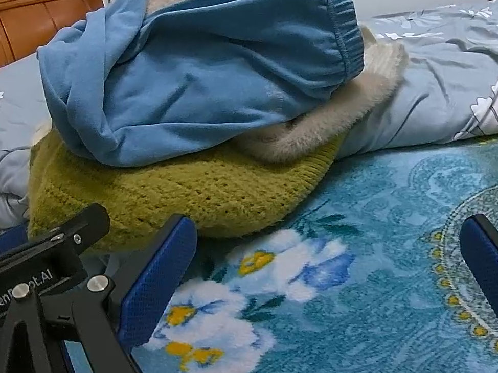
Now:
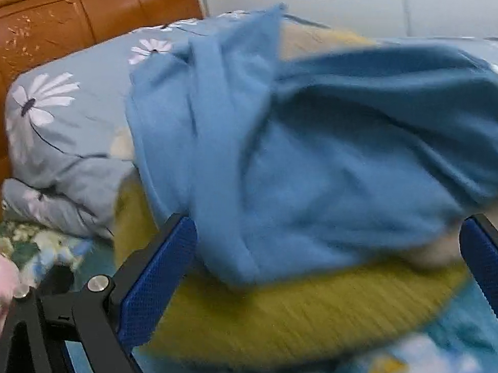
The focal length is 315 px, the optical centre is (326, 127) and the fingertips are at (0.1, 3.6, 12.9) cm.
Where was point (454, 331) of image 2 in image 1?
[318, 222]
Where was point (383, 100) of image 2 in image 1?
[215, 22]
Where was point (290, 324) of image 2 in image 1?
[148, 198]
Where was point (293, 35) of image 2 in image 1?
out of view
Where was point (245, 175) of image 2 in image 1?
[113, 87]
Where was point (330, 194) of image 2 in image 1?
[178, 94]
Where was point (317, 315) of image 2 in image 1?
[171, 191]
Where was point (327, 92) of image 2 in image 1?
[171, 21]
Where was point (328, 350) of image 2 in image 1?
[186, 229]
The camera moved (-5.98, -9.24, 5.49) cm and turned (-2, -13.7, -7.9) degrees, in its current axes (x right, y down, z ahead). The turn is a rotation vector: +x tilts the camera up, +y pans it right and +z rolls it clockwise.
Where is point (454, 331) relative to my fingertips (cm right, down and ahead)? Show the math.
Match in image 1: (318, 222)
Lens distortion: too large to triangulate
Depth by eye: about 20.2 cm
Right of the camera: about 10.5 cm
Down from the camera: about 16.7 cm
Offset = (right, down, depth) - fingertips = (10.5, 16.7, 20.2) - (0.1, 3.6, 12.9) = (10.4, 13.1, 7.3) cm
Between the fingers? no
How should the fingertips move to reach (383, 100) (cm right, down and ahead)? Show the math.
Match in image 1: (215, 22)
Lens distortion: too large to triangulate
Depth by eye: about 21.0 cm
Right of the camera = (x - centre x) * depth / focal length = (383 - 326) * 21.0 / 315 = 3.8 cm
Down from the camera = (y - centre y) * depth / focal length = (100 - 127) * 21.0 / 315 = -1.8 cm
Offset = (right, down, depth) - fingertips = (3.8, -1.8, 21.0) - (0.1, 3.6, 12.9) = (3.7, -5.4, 8.1) cm
Between the fingers? no
